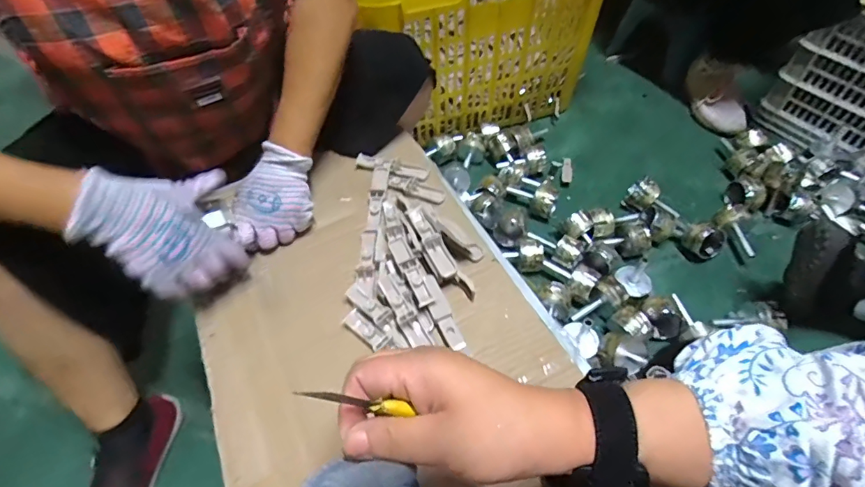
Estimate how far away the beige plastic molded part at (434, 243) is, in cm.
51.2
